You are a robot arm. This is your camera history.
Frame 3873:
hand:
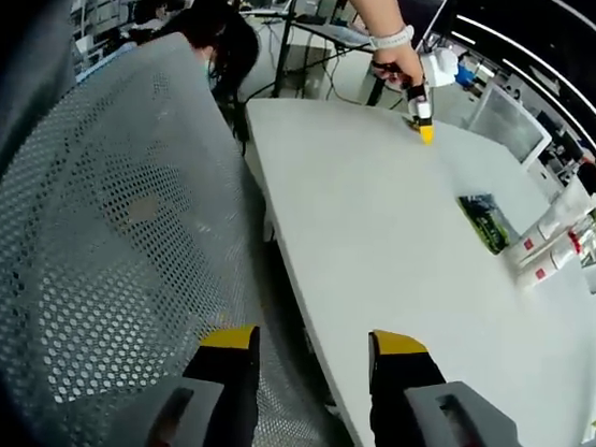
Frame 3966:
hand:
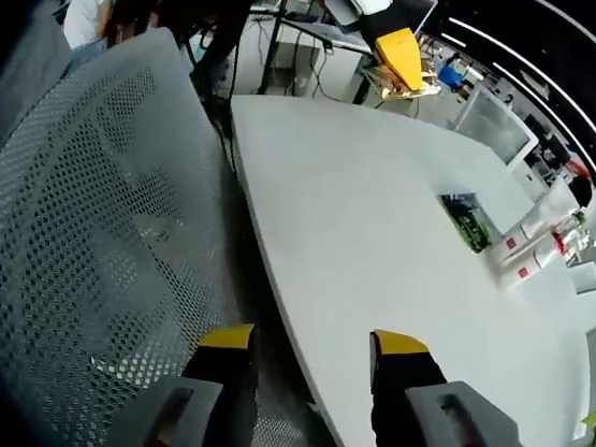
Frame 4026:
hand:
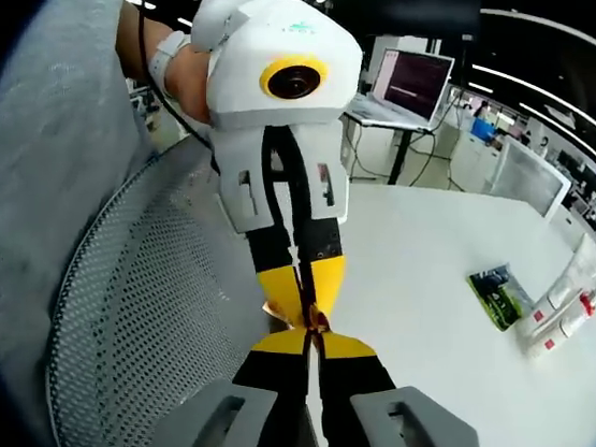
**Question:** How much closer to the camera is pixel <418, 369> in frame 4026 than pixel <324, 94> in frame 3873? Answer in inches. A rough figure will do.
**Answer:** 59 inches

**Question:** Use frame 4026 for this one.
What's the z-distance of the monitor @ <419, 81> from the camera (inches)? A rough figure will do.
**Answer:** 21 inches

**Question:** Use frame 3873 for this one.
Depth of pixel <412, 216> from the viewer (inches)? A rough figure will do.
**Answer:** 10 inches

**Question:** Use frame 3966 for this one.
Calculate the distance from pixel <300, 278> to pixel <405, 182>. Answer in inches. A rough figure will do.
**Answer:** 9 inches

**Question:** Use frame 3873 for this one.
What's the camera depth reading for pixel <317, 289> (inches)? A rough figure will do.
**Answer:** 7 inches

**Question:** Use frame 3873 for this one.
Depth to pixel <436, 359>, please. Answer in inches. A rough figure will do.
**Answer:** 6 inches

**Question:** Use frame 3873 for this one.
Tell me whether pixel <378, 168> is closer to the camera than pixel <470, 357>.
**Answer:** no

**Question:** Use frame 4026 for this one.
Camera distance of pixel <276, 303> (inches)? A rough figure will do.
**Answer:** 5 inches

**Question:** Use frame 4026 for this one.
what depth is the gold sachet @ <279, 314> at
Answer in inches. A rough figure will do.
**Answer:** 5 inches

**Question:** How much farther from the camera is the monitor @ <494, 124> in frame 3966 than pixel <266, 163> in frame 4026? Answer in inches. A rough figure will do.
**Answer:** 24 inches

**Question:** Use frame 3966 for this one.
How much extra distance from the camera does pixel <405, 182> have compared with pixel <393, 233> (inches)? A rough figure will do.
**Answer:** 3 inches

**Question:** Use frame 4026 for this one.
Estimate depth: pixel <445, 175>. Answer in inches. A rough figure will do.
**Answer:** 100 inches

